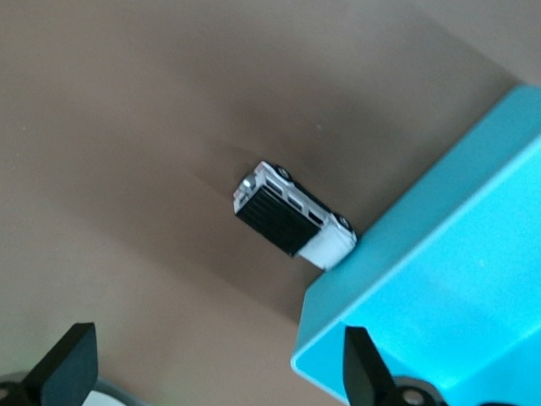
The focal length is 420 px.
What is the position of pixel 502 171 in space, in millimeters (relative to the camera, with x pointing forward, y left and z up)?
(298, -161, 22)

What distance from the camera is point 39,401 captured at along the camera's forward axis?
112 millimetres

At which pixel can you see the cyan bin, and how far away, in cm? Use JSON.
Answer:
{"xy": [488, 280], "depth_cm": 44.9}

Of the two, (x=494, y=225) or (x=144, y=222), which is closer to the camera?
(x=494, y=225)

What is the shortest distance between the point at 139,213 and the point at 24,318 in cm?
24.5

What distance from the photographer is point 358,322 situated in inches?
19.26

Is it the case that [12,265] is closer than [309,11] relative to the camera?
No

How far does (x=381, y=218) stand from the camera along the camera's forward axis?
16.71 inches

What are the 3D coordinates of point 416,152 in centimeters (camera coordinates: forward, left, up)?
(39.8, -13.6, 4.7)

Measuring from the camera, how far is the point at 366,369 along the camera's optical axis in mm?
122

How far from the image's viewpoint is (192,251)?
1.545 ft

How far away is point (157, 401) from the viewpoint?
1.930ft

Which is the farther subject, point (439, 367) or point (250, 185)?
point (439, 367)

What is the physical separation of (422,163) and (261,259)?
0.19 m

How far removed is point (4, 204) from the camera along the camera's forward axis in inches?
18.33

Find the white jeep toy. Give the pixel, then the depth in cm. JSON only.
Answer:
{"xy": [293, 214], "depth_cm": 38.2}

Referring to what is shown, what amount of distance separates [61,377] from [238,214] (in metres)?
0.27

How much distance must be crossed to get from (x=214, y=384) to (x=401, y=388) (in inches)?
19.63

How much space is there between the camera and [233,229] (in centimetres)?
45.4
